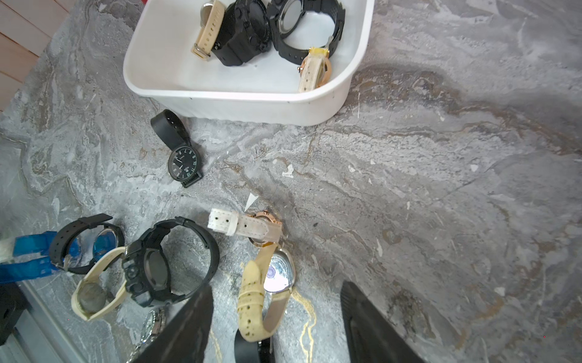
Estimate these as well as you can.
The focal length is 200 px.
<question>Determine whether the spot at pixel (347, 113) is located at a distance greater than 4 inches from the camera. Yes or no?</question>
<answer>Yes.</answer>
<question>Camera-to-spot at pixel (82, 323) range in inches?</question>
<answer>Roughly 9.3 inches.</answer>
<question>which is deeper the spot at pixel (156, 294) or the spot at pixel (75, 207)</question>
<answer>The spot at pixel (75, 207) lies farther out.</answer>
<question>In this image, is the spot at pixel (406, 191) over 9 inches away from the camera? Yes or no?</question>
<answer>No.</answer>
<question>Depth reading at the spot at pixel (508, 19) in inches?</question>
<answer>It's roughly 7.5 inches from the lens.</answer>
<question>Camera distance of the spot at pixel (390, 228) in inches?</question>
<answer>I'd estimate 6.9 inches.</answer>
